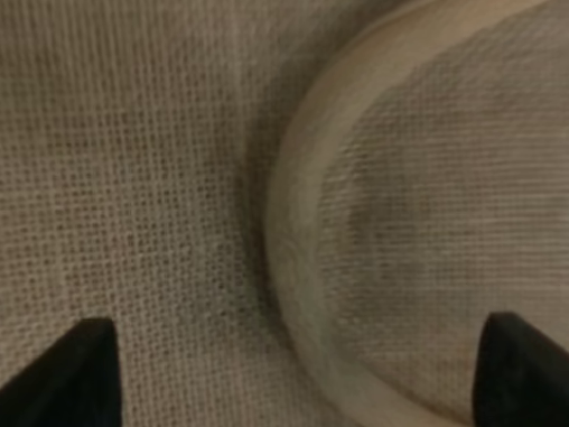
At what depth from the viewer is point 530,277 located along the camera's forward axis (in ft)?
0.580

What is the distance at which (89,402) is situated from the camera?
0.347ft

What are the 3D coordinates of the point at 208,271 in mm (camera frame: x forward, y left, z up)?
(171, 19, -15)

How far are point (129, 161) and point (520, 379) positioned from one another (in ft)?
0.331

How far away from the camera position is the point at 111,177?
0.164m

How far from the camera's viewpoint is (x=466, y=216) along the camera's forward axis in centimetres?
17.2

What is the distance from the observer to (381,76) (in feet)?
0.531

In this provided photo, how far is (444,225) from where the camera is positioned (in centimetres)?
17.3

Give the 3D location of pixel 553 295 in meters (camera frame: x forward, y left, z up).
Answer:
(0.178, -0.070, -0.021)

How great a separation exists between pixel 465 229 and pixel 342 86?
4.8 centimetres

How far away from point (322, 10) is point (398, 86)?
26 mm

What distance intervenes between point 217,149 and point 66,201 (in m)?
0.038

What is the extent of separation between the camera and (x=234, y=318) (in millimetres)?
174

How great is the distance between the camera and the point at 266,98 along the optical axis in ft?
0.536

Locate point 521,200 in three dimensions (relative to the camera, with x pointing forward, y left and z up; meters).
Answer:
(0.173, -0.060, 0.003)

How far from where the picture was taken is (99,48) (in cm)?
15.7

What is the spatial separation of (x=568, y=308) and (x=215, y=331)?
92mm

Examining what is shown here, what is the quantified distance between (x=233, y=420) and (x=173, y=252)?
0.048 meters
